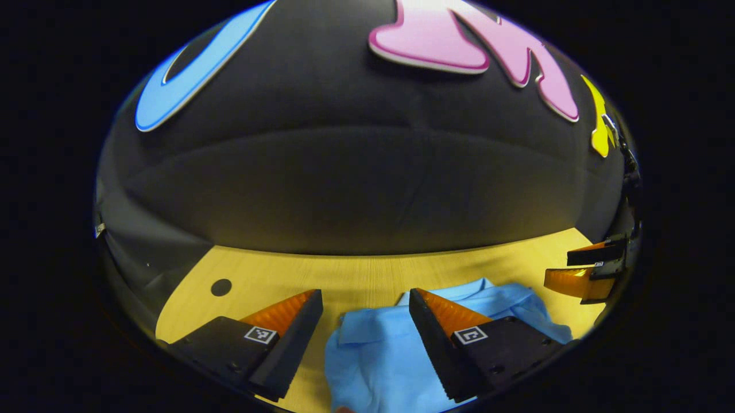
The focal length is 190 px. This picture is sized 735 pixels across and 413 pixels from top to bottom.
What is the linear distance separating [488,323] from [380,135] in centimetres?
17.6

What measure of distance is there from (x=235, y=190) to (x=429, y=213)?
9.92 inches

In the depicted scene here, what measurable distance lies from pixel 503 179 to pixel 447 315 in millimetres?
197

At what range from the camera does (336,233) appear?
9.96 inches

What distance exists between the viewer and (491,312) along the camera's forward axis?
18.3 centimetres

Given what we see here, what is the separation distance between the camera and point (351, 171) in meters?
0.177

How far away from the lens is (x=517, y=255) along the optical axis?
0.265 meters

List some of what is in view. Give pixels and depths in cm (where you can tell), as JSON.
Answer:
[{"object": "pale wooden worktop", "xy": [356, 275], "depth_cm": 27.3}, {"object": "light blue collared shirt", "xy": [373, 355]}]

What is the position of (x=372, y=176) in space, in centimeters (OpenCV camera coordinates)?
(0.6, -3.8, 18.2)

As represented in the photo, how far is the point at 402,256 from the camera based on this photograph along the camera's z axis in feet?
1.014

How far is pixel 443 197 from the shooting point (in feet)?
0.659

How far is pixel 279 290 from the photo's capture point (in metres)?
0.241

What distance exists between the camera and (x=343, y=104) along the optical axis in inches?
5.19

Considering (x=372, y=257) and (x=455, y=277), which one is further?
(x=372, y=257)

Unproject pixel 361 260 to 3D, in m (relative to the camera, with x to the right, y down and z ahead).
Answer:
(-0.008, 0.098, 0.307)

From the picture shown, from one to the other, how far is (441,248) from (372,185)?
0.186 meters

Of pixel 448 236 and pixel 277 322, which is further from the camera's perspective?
pixel 448 236

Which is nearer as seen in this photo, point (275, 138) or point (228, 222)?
point (275, 138)
